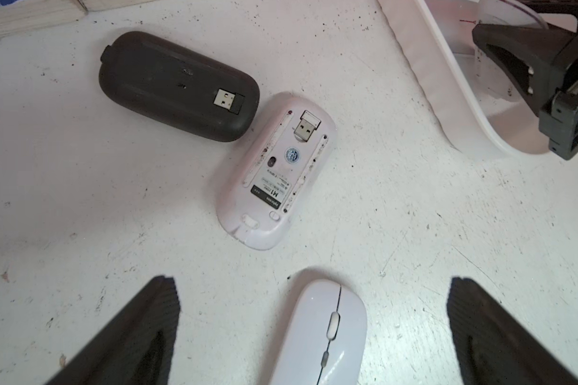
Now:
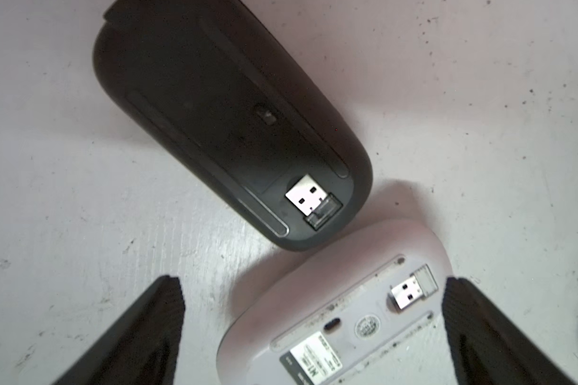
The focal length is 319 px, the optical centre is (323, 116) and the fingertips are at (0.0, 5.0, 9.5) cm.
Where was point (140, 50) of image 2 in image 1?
[119, 66]
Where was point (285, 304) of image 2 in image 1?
[240, 164]
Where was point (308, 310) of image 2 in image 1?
[254, 158]
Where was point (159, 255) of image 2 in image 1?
[164, 190]
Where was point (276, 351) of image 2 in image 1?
[246, 186]
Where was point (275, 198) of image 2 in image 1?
[209, 107]
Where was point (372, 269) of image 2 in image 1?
[277, 123]
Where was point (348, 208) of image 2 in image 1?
[249, 98]
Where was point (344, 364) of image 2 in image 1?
[291, 183]
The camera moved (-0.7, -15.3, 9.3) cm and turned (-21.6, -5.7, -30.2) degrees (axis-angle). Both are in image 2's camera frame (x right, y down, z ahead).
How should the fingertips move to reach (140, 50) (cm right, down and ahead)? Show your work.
In image 1: (119, 66)
Lens distortion: small
Without the rotation = (119, 66) rotated by (21.6, 5.7, 30.2) degrees = (217, -170)
Parallax in y = -170 - 50 = -220 px
Pixels from centre = -170 - 116 = -286 px
Depth = (focal length · move down - pixels from centre · move ahead) / parallax = (319 · (-15.3) - (-286) · 9.3) / (-220) = (-4880.7 - (-2659.8)) / (-220) = -2220.9 / (-220) = 10.1 cm
Right of the camera ≈ -5.8 cm
Down from the camera ≈ -1.9 cm
Offset = (right, down, depth) - fingertips = (-5.8, -1.9, 10.1) - (0.0, 5.0, 9.5) = (-5.8, -6.9, 0.6) cm
If I closed now, would that point be between the fingertips? no
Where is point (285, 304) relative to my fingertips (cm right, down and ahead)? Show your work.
In image 1: (240, 164)
Lens distortion: small
Without the rotation = (240, 164) rotated by (21.6, 5.7, 30.2) degrees = (288, 6)
Parallax in y = 6 - 304 = -298 px
Pixels from centre = 6 - 116 = -110 px
Depth = (focal length · move down - pixels from centre · move ahead) / parallax = (319 · (-15.3) - (-110) · 9.3) / (-298) = (-4880.7 - (-1023)) / (-298) = -3857.7 / (-298) = 12.9 cm
Right of the camera ≈ -1.5 cm
Down from the camera ≈ 7.1 cm
Offset = (right, down, depth) - fingertips = (-1.5, 7.1, 12.9) - (0.0, 5.0, 9.5) = (-1.5, 2.1, 3.4) cm
If I closed now, would that point be between the fingertips? no
